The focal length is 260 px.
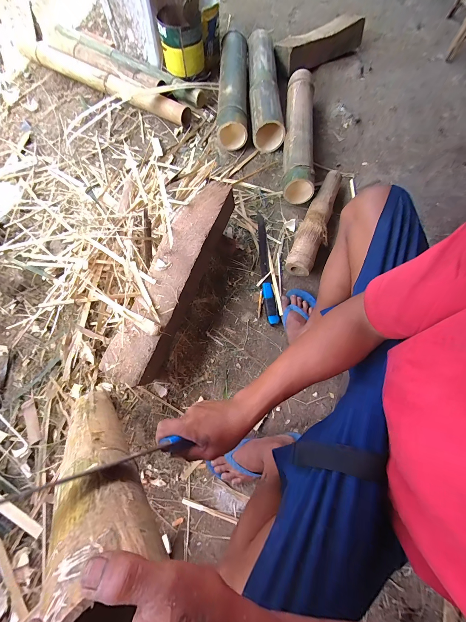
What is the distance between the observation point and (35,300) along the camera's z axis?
0.819 metres

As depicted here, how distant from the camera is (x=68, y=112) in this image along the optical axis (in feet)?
3.632

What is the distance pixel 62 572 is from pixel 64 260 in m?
0.770

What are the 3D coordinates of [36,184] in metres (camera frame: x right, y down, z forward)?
(-0.750, -0.481, 0.991)

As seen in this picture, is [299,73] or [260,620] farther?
[299,73]

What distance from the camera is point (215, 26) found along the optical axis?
1.116 metres

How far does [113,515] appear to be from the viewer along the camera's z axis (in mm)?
234

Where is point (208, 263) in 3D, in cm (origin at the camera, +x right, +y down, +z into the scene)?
(-7.6, -15.0, 82.0)

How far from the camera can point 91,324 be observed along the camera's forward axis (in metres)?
0.788

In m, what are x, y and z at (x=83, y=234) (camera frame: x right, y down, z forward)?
(-0.458, -0.235, 0.794)

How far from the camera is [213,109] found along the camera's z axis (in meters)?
1.126

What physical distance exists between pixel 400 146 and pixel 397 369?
3.885ft

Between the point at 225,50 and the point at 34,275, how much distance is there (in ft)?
3.880

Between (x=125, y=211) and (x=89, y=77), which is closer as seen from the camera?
(x=125, y=211)

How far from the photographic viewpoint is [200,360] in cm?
76.6

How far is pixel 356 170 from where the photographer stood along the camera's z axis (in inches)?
40.47

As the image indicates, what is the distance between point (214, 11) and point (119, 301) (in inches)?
52.68

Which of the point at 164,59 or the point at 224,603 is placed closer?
the point at 224,603

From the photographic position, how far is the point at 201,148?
1.051m

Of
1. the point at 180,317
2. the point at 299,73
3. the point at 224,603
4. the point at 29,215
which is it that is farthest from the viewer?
the point at 299,73

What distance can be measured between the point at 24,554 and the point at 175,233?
865mm

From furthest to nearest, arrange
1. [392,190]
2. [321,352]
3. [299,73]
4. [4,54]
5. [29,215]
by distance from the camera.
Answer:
1. [4,54]
2. [299,73]
3. [29,215]
4. [392,190]
5. [321,352]

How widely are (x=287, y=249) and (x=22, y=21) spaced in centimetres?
199.1
